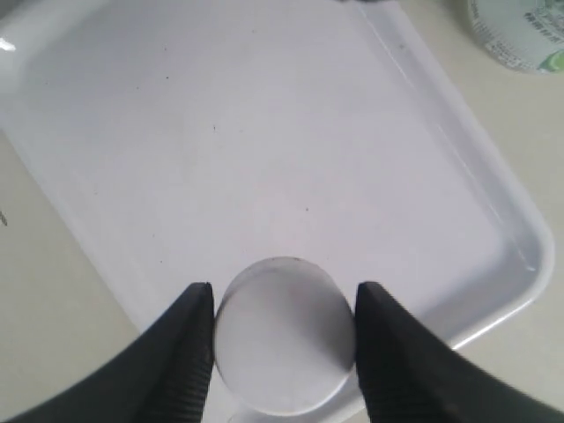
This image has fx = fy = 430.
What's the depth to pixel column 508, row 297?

about 21.0 centimeters

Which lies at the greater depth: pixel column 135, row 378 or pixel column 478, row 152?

pixel column 478, row 152

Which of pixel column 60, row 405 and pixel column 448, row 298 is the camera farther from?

pixel column 448, row 298

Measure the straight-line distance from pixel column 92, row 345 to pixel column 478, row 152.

about 22.0 centimeters

